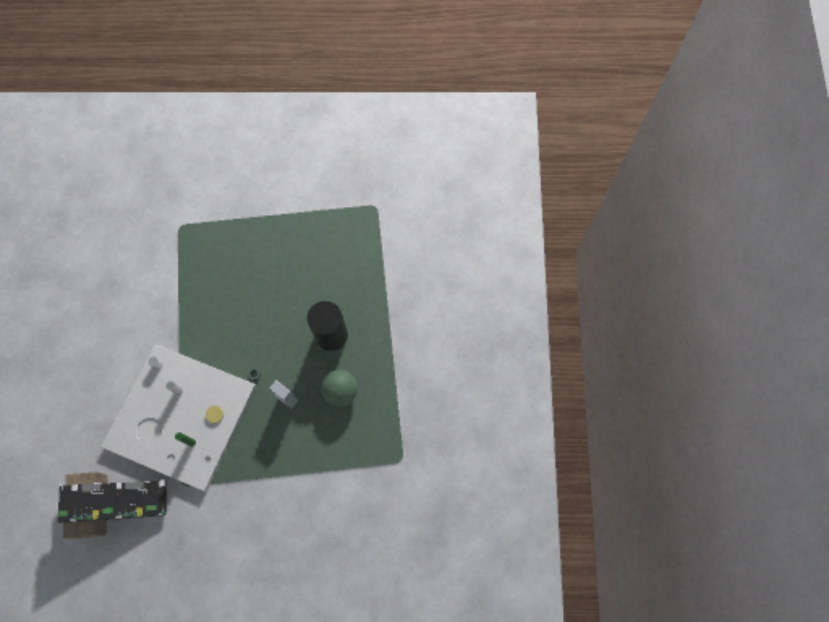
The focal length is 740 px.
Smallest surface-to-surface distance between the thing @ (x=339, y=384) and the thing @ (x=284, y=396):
0.04 m
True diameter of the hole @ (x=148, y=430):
0.04 m
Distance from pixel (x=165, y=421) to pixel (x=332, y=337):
0.27 m
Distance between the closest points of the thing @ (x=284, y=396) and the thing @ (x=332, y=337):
0.08 m
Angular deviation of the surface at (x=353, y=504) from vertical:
90°
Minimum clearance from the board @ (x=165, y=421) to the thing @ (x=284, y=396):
0.04 m
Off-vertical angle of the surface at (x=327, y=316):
90°
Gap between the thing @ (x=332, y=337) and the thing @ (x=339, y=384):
0.04 m
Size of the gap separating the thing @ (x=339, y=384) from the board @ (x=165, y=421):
0.10 m
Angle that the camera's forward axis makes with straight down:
18°
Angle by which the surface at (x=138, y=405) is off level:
0°
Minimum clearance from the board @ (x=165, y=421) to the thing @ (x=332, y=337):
0.11 m
